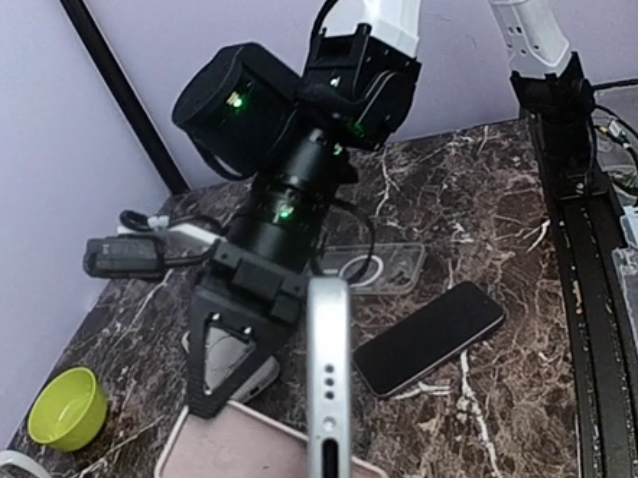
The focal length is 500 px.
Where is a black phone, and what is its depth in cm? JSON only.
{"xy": [465, 315], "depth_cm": 45.9}
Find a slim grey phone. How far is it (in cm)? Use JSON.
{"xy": [326, 295], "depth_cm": 8.4}
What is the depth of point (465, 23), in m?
0.696
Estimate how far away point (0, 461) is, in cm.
40.1
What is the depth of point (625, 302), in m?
0.400
